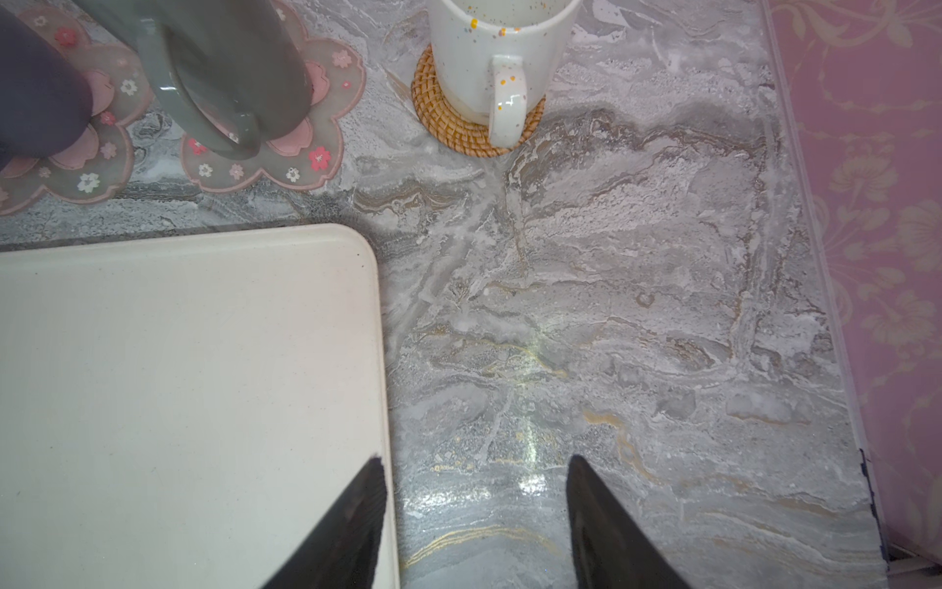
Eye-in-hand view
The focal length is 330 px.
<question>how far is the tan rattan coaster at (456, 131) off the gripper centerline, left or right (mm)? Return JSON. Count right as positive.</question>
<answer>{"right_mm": -10}</answer>
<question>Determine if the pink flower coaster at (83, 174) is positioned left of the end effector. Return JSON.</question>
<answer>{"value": true}</answer>
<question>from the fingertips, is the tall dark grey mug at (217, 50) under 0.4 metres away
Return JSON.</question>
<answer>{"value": true}</answer>
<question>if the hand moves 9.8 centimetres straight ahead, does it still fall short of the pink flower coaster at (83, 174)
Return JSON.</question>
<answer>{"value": true}</answer>
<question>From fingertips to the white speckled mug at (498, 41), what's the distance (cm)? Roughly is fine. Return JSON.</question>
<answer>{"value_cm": 19}</answer>
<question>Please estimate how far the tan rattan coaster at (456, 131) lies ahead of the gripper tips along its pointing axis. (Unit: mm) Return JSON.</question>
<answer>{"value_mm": 224}</answer>
